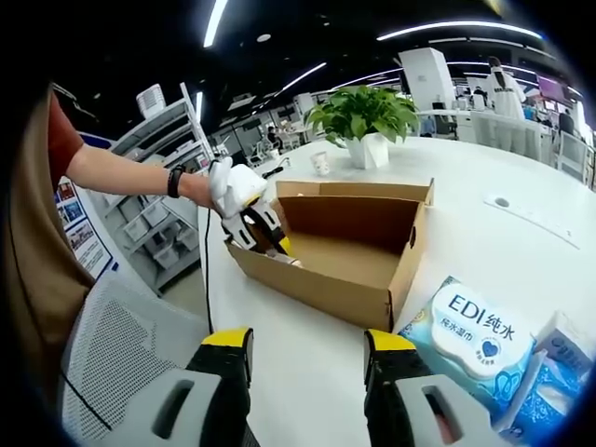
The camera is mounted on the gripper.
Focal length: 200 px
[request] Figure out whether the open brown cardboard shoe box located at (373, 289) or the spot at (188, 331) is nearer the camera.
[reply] the open brown cardboard shoe box located at (373, 289)
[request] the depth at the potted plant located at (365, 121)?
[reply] approximately 501 millimeters
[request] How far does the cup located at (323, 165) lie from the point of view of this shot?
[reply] approximately 710 millimeters
